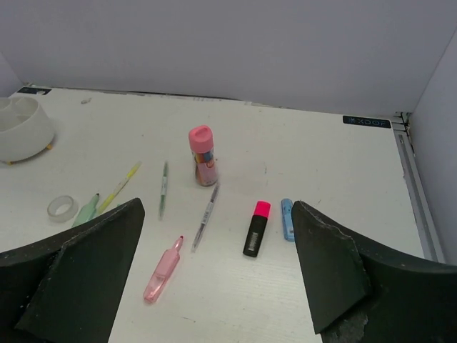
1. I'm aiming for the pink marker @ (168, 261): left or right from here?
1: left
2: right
1
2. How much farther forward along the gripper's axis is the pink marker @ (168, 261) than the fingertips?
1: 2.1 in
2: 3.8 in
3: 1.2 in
2
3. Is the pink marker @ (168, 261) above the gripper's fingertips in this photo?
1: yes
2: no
2
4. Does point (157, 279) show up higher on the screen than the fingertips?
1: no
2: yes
1
